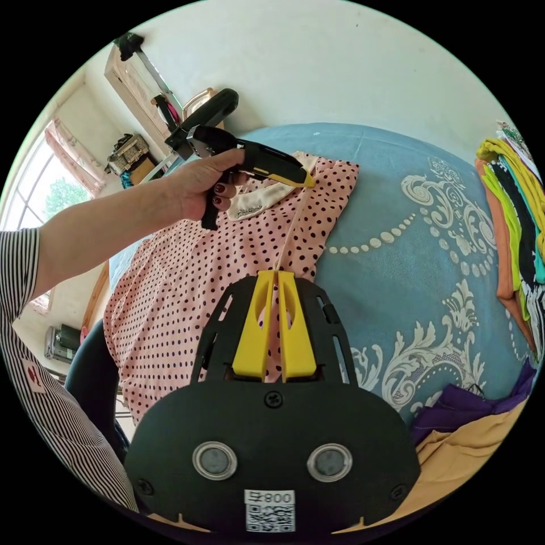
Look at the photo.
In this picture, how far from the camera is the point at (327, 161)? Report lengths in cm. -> It's about 29 centimeters away.
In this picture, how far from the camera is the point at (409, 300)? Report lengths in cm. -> It's about 16 centimeters away.
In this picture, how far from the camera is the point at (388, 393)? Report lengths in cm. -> It's about 13 centimeters away.
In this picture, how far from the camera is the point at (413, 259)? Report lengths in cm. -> It's about 18 centimeters away.
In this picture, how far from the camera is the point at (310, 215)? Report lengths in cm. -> It's about 25 centimeters away.
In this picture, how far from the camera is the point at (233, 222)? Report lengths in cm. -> It's about 33 centimeters away.
